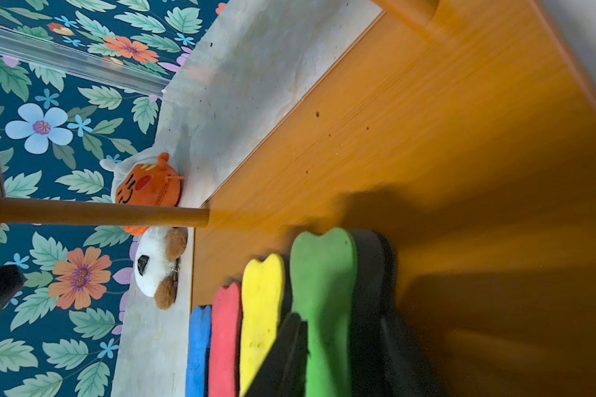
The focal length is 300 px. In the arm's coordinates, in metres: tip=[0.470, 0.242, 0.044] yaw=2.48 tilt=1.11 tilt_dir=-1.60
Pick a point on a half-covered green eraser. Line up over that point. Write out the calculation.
Half-covered green eraser: at (323, 265)
Where the gripper would land: (335, 328)
Gap right in the picture ≈ -0.002 m
Gap up in the picture ≈ 0.017 m
Picture right, in the arm's axes = (cos(yaw), sin(yaw)) = (cos(2.48), sin(2.48)) = (-0.789, 0.614)
Picture up, in the arm's axes = (-sin(yaw), cos(yaw)) = (-0.614, -0.789)
Move = gap right * picture right + gap up * picture up = -0.002 * (-0.789, 0.614) + 0.017 * (-0.614, -0.789) = (-0.009, -0.015) m
New position = tip + move = (0.470, 0.242) + (-0.009, -0.015) = (0.461, 0.227) m
Distance to move = sqrt((-0.009)^2 + (-0.015)^2) = 0.017 m
Lined up before moving (within 0.02 m)? 0.017 < 0.02, so yes
